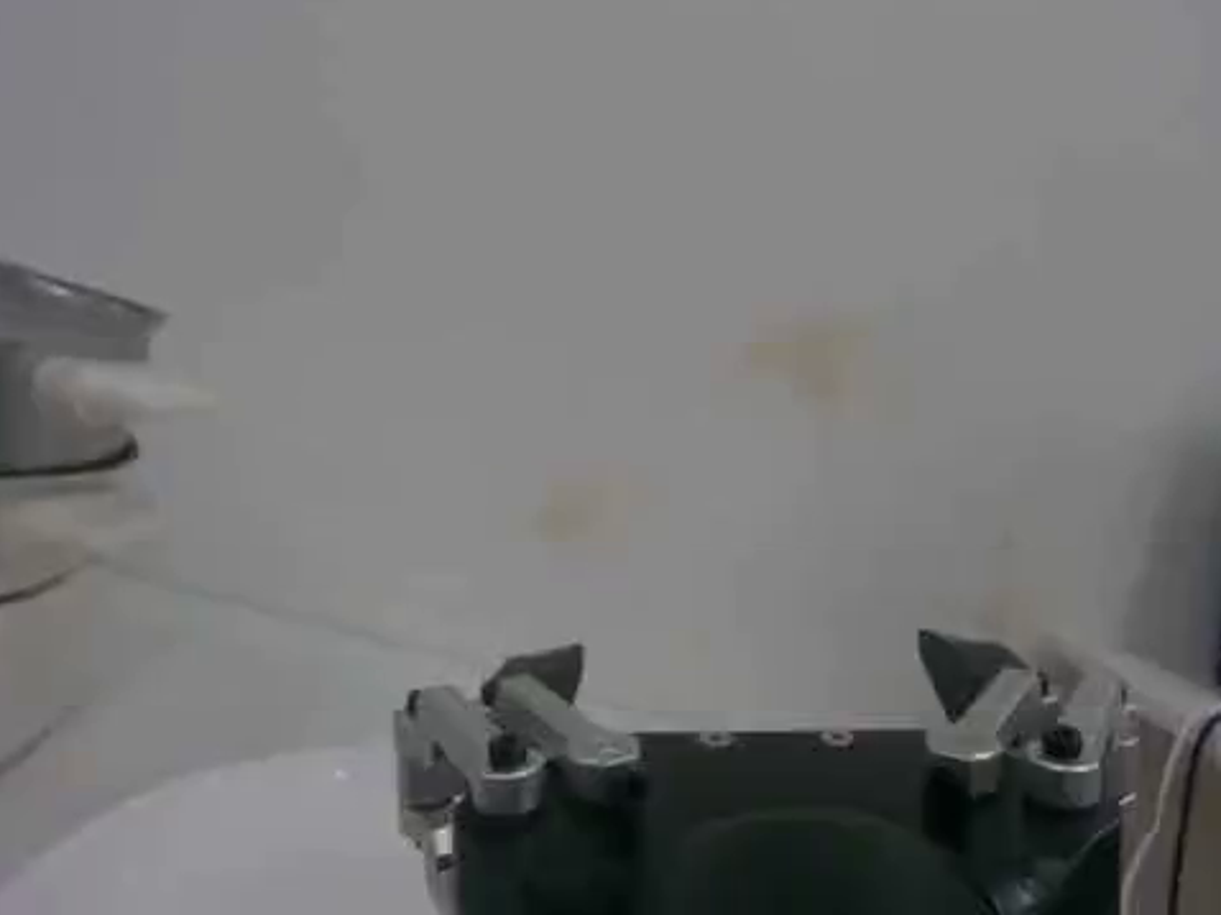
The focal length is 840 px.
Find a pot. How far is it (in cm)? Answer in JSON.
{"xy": [26, 387], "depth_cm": 33.6}
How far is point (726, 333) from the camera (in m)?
0.675
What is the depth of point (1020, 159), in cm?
67.9
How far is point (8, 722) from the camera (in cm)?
37.3
